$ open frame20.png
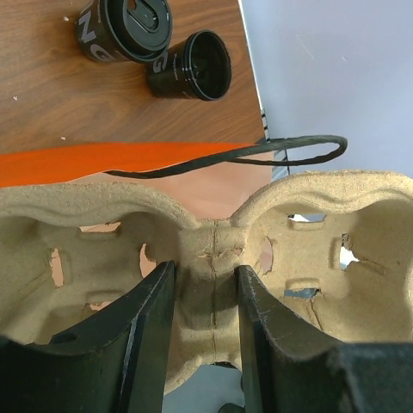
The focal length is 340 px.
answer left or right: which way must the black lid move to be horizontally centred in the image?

Right.

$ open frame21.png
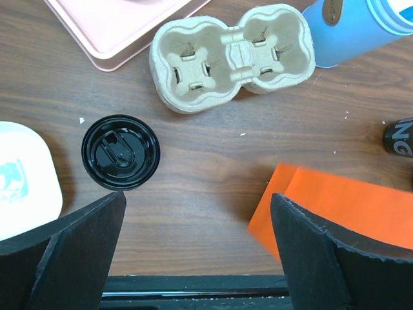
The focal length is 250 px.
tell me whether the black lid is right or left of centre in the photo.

Left.

